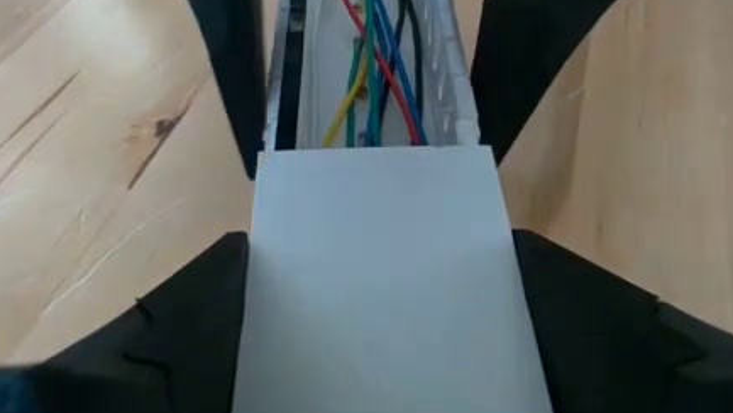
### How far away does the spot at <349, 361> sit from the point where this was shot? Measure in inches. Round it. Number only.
3

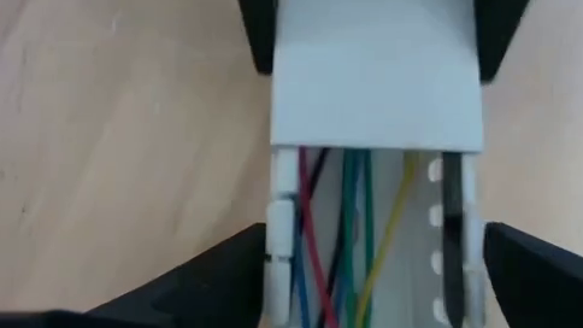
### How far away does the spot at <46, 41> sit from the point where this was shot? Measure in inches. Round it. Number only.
6

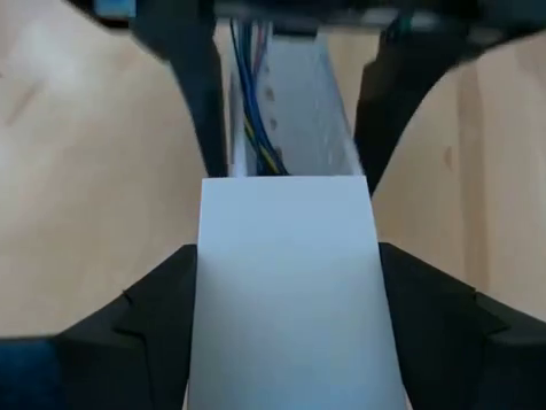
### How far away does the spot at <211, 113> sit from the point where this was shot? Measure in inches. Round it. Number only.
6

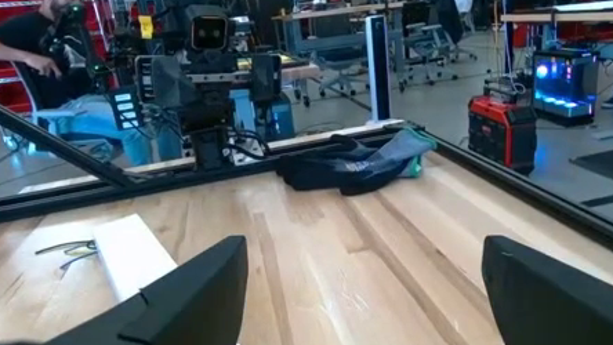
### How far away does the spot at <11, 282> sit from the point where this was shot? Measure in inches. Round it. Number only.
20

